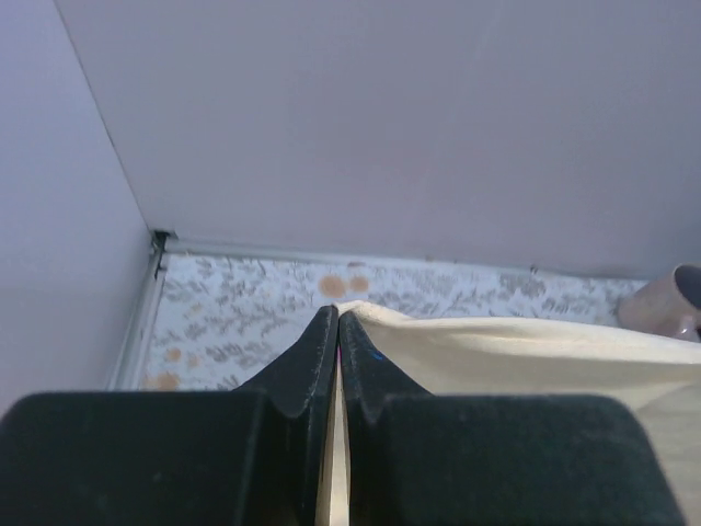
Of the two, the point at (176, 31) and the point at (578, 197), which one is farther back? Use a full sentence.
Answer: Of the point at (176, 31) and the point at (578, 197), the one farther from the camera is the point at (578, 197).
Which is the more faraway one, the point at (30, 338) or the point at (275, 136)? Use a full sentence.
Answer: Of the point at (30, 338) and the point at (275, 136), the one with the larger depth is the point at (275, 136).
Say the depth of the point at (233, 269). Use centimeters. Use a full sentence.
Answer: The distance between the lens and the point at (233, 269) is 62.8 cm.
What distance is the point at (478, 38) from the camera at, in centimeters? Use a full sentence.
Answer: Along the camera's viewing axis, the point at (478, 38) is 40.2 cm out.
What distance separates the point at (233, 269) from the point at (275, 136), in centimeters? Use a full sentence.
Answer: The real-world distance between the point at (233, 269) and the point at (275, 136) is approximately 21.8 cm.
